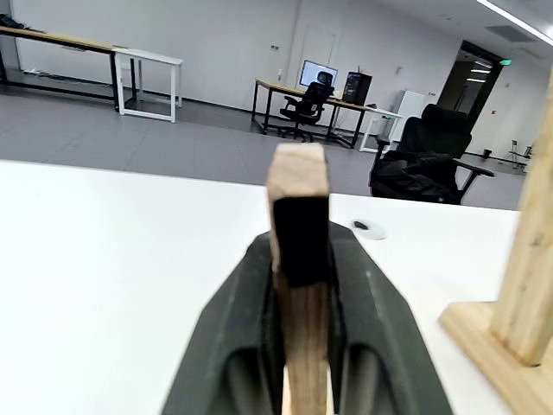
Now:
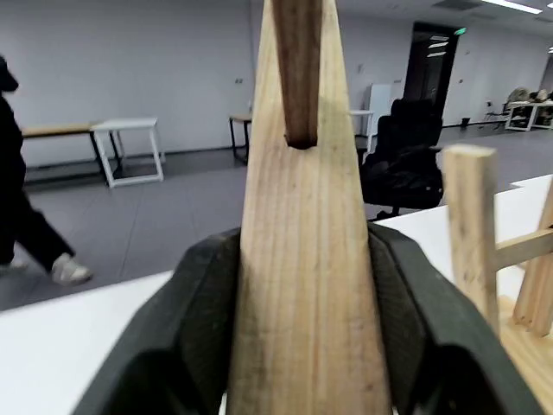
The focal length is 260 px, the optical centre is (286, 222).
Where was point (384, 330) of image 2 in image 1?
on the gripper
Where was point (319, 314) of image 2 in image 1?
moved
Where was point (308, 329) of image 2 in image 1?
moved
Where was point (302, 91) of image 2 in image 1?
moved
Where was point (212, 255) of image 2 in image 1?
on the gripper
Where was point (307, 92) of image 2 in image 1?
moved
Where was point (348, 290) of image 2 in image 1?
moved
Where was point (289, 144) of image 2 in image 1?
moved
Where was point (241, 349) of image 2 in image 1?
moved
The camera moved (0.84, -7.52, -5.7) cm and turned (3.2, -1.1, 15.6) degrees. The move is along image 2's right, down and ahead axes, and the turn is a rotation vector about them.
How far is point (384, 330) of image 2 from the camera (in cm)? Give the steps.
In image 1: it moves with the camera, so can't triangulate
Estimated depth: about 6.8 cm
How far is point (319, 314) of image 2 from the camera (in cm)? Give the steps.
In image 1: it moved, so can't triangulate
Estimated depth: about 7.2 cm
